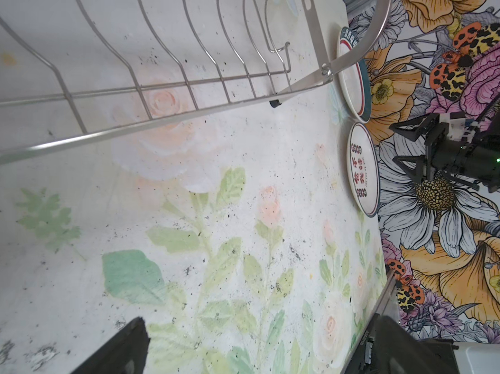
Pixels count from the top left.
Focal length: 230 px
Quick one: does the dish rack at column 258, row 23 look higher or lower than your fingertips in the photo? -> Higher.
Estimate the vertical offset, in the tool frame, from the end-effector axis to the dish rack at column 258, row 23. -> Up: 144 mm.
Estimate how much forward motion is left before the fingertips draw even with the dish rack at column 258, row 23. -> Approx. 306 mm.
